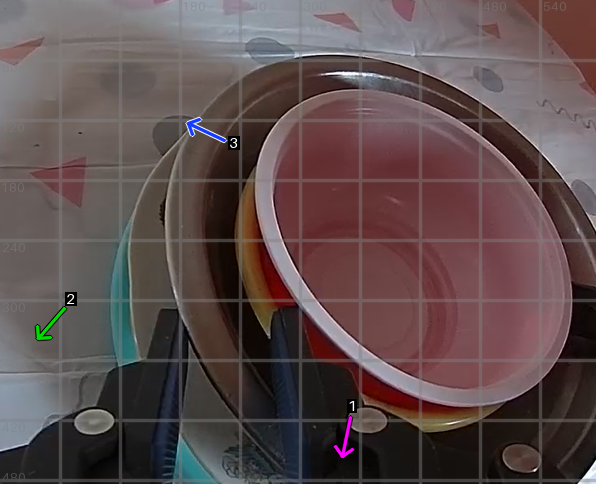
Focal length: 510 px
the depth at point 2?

0.173m.

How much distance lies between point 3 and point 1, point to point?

0.206m.

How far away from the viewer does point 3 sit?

0.249m.

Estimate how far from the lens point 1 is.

0.078m.

